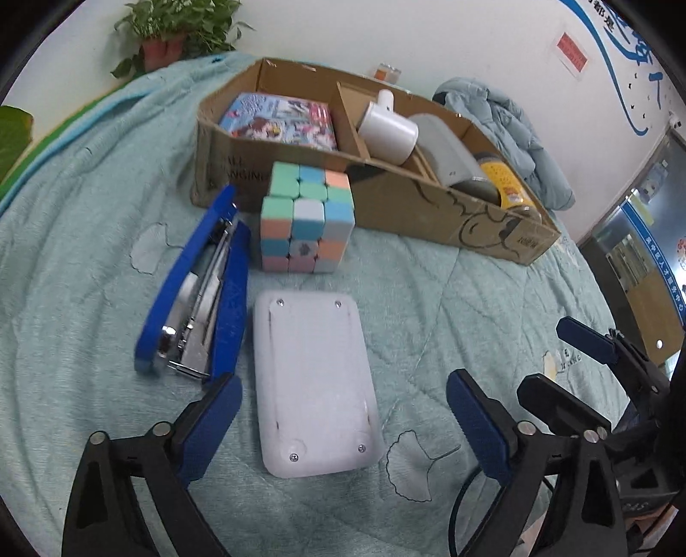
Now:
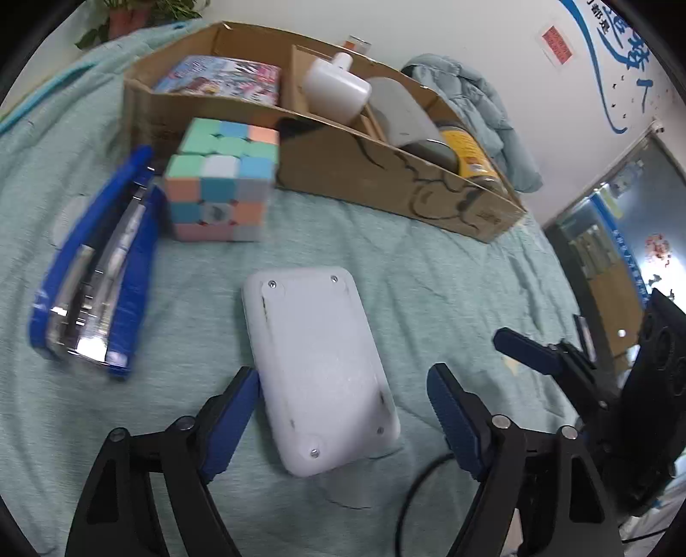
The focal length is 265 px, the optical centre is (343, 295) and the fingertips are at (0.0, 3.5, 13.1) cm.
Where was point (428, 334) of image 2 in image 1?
[479, 351]
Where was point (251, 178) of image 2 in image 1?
[336, 220]
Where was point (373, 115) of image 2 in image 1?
[421, 153]
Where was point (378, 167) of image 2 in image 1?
[432, 205]
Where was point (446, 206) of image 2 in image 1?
[490, 235]
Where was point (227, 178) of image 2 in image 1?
[316, 220]
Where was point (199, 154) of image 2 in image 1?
[288, 198]
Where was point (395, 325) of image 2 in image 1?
[452, 343]
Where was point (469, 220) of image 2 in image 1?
[510, 245]
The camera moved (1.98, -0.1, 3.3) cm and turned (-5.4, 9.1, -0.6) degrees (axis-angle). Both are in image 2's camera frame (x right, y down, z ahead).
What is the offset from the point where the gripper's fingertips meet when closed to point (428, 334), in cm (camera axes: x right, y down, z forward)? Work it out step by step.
Same point in image 1: (479, 351)
Lens distortion: too large to triangulate
Depth ≈ 19.9 cm
Right of the camera ≈ 6.7 cm
Down from the camera ≈ 3.1 cm
From the fingertips = (right, down, depth) − fingertips = (6.7, 3.1, 19.9) − (0.0, 3.5, 13.1) = (6.7, -0.4, 6.8) cm
Would the fingertips close on that exact spot? no
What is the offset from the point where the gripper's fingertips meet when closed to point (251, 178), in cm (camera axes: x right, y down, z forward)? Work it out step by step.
Same point in image 1: (336, 220)
Lens distortion: too large to triangulate
Depth ≈ 12.6 cm
Right of the camera ≈ -5.0 cm
Down from the camera ≈ -6.3 cm
From the fingertips = (right, down, depth) − fingertips = (-5.0, -6.3, 12.6) − (0.0, 3.5, 13.1) = (-5.0, -9.8, -0.5) cm
Would the fingertips close on that exact spot? no
